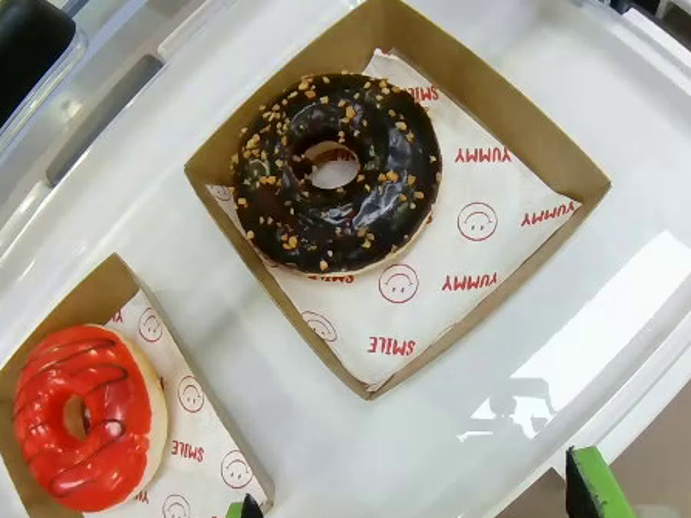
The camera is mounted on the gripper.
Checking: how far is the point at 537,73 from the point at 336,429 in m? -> Roughly 0.204 m.
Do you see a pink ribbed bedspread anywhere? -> no
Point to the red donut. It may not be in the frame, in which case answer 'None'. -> 112,450
